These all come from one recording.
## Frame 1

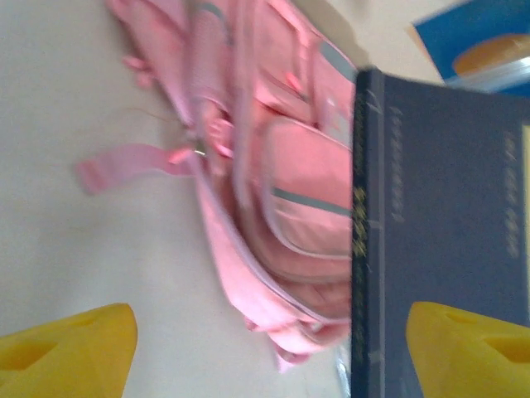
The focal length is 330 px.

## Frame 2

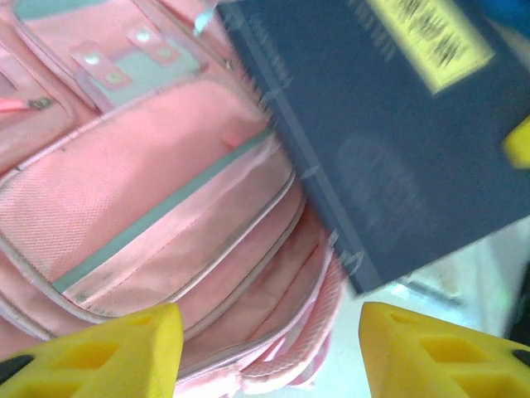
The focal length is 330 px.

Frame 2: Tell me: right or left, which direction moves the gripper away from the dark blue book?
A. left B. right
A
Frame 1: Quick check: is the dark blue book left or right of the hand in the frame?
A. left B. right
B
